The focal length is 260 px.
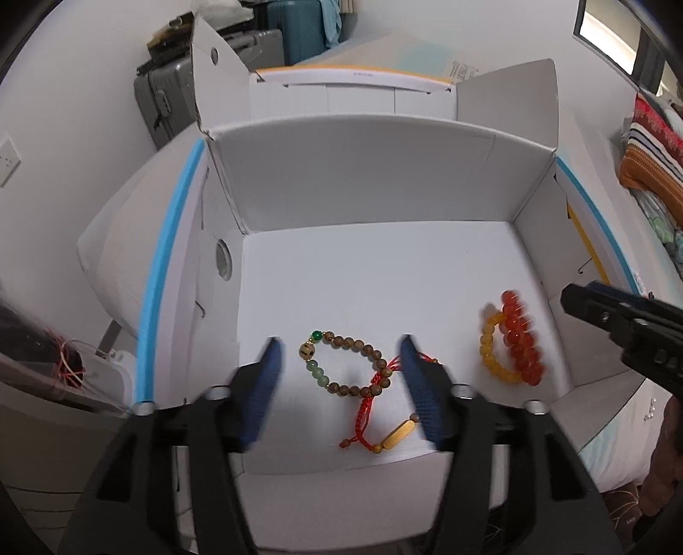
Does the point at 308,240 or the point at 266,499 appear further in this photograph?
the point at 308,240

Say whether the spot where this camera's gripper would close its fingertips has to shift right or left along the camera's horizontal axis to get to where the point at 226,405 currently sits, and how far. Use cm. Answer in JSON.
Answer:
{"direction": "left", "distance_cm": 3.5}

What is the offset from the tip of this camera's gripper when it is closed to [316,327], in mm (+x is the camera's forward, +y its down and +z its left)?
(81, 3, 19)

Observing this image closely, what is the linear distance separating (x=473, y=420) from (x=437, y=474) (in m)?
0.150

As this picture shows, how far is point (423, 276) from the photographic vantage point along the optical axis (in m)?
0.238

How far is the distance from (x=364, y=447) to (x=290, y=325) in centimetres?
11.5

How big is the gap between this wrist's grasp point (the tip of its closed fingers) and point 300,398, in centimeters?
8.2

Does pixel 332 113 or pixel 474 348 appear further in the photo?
pixel 474 348

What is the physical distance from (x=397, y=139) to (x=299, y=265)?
13.9 centimetres

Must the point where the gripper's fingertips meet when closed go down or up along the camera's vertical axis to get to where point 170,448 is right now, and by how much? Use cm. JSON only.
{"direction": "down", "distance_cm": 1.9}

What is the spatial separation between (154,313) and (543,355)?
31.3cm

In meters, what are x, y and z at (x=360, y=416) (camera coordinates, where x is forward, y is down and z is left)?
(0.176, 0.100, -0.015)

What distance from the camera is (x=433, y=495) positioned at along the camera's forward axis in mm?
145

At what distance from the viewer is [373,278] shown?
0.770 feet

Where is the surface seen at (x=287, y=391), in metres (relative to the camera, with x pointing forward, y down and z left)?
(0.186, 0.085, 0.040)

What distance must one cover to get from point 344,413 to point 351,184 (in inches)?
7.39

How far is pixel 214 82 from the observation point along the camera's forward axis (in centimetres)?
16.1

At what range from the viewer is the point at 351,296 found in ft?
0.743

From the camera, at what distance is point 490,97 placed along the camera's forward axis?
26.4cm

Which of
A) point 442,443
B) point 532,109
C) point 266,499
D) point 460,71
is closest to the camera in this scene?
point 442,443

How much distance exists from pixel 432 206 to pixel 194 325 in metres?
0.237

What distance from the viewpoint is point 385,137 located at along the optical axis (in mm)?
179

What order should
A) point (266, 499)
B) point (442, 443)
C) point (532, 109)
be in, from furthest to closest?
1. point (532, 109)
2. point (266, 499)
3. point (442, 443)

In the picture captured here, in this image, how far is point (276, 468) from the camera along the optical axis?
0.513 feet

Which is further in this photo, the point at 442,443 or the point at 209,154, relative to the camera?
the point at 209,154

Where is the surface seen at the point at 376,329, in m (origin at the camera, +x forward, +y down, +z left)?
(0.212, 0.040, -0.030)

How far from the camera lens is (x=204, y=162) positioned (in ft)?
0.489
